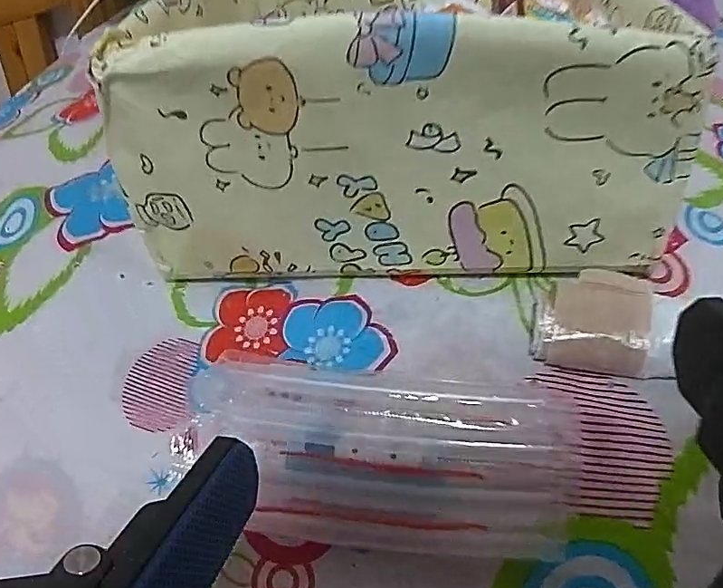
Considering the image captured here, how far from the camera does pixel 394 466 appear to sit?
0.136 metres

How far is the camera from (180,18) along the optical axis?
198 mm

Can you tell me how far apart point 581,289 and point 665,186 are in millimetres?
46

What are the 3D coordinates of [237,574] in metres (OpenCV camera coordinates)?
(-0.037, 0.075, 0.135)

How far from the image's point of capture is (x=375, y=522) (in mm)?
134

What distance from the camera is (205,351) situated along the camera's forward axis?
19.2 cm

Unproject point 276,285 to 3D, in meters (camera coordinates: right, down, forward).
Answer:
(-0.033, -0.003, 0.211)

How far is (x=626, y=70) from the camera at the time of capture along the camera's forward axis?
0.441ft

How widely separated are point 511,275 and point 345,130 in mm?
86

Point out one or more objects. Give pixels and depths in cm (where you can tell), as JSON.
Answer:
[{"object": "clear plastic packet", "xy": [408, 468]}, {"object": "box", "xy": [408, 141], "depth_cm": 16.0}]

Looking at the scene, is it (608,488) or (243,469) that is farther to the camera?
(608,488)

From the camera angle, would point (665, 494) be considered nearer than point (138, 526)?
No

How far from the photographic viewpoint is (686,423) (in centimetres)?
15.0

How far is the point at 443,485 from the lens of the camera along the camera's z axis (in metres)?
0.132

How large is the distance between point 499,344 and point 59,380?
0.163 metres

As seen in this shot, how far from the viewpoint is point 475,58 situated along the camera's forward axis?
0.139 meters

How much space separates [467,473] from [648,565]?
57mm

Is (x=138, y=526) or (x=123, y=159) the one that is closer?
(x=138, y=526)
